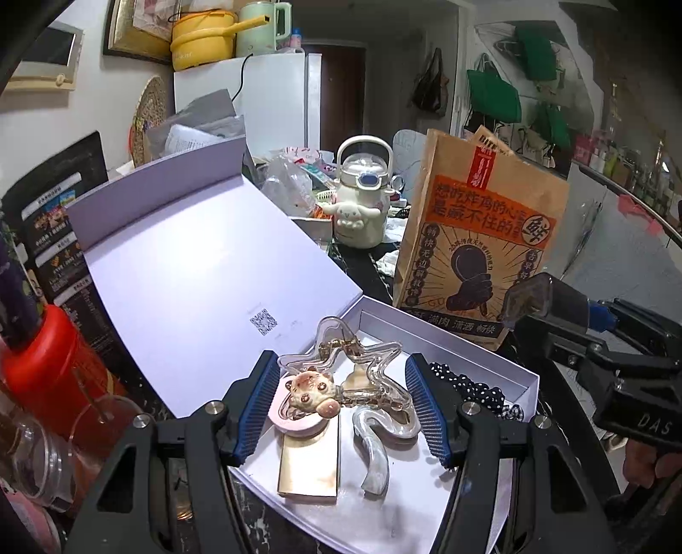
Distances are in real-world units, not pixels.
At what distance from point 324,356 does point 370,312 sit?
185 millimetres

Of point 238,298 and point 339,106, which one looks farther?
point 339,106

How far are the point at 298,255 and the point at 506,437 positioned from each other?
0.248 m

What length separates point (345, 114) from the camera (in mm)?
3127

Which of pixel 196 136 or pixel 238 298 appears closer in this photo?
pixel 238 298

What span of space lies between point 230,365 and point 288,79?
2.897 ft

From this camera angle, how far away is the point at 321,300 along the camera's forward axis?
26.0 cm

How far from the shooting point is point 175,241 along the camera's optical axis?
0.217 meters

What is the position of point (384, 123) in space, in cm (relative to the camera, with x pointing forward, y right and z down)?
(268.0, 53.3, -198.5)

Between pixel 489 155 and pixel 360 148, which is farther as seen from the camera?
pixel 360 148

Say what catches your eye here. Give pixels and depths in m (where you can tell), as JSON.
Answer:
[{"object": "brown paper bag", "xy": [481, 238], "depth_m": 0.221}, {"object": "small beige animal charm", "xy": [310, 393], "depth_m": 0.091}, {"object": "open white box", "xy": [481, 356], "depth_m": 0.236}, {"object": "red container", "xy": [46, 366]}, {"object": "clear wavy clip", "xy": [377, 451]}, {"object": "pink round case", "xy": [294, 424], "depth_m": 0.170}]

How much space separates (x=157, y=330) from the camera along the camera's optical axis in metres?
0.173

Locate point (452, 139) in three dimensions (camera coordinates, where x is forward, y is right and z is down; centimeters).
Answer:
(17.2, 9.0, -12.0)

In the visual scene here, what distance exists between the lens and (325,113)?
304.7 centimetres

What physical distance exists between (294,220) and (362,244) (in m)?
0.163

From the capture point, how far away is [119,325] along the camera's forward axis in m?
0.157

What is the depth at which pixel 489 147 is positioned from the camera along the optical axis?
7.88 inches

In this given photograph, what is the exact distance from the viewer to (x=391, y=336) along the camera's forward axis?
0.970ft
